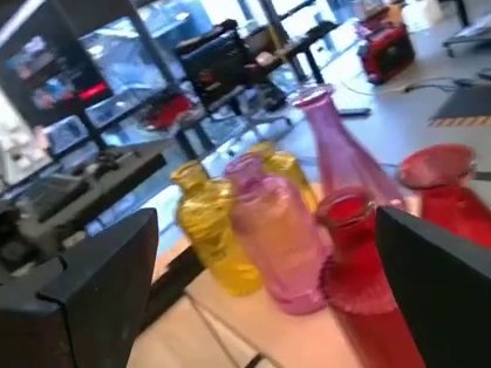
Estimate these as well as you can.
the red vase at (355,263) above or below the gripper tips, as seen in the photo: below
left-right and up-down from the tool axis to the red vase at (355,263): right: 1.8 inches, down: 2.1 inches
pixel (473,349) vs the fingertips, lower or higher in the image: lower
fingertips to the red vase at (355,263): 3.5 inches
